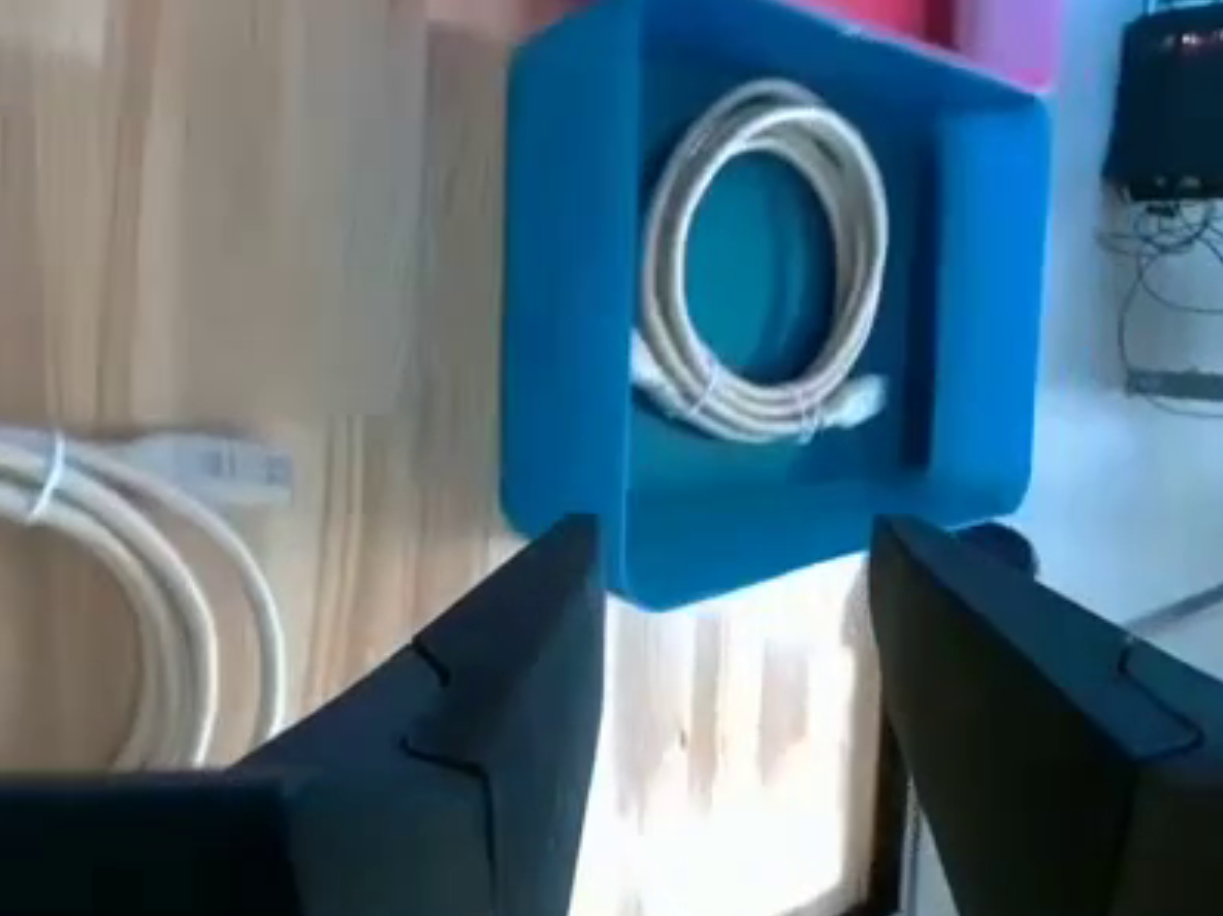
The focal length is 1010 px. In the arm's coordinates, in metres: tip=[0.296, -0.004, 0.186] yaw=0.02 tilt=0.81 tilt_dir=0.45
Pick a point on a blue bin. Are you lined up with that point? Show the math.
Blue bin: at (574, 286)
Going straight down, the gripper lands at: (156, 415)
Error right in the image ~ 0.106 m
Error up in the image ~ 0.035 m
Image right, in the arm's axes = (cos(yaw), sin(yaw)) = (cos(0.02), sin(0.02)) = (1.000, 0.020)
Image up, in the arm's axes = (-sin(yaw), cos(yaw)) = (-0.020, 1.000)
Move = error right * image right + error up * image up = 0.106 * (1.000, 0.020) + 0.035 * (-0.020, 1.000) = (0.105, 0.037) m
Goal = tip + move = (0.296, -0.004) + (0.105, 0.037) = (0.401, 0.033) m
Distance to move = sqrt(0.105**2 + 0.037**2) = 0.111 m
Lined up (within 0.02 m)? 0.111 >= 0.02, so no
